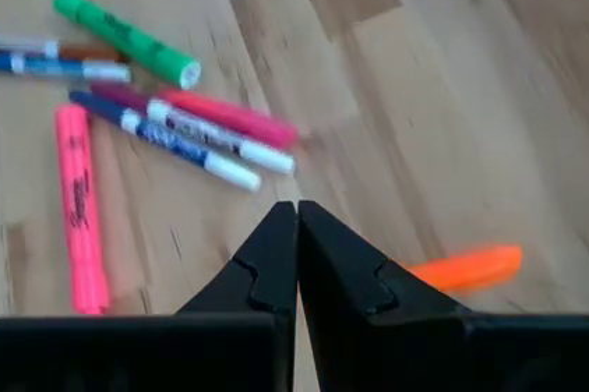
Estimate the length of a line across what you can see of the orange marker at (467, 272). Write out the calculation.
Actual size: about 1.7 cm
Endpoints: (462, 253), (472, 291)
Size in pixels = sqrt((472 - 462)^2 + (291 - 253)^2) = 39 px
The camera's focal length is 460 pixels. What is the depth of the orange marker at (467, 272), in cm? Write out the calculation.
Distance = focal length * actual size / size in pixels = 460 * 1.7 / 39 = 20.1 cm
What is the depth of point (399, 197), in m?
0.21
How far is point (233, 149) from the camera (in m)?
0.24
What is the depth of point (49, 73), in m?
0.29
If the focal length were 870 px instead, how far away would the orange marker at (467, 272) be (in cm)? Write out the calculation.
Distance = focal length * actual size / size in pixels = 870 * 1.7 / 39 = 37.9 cm
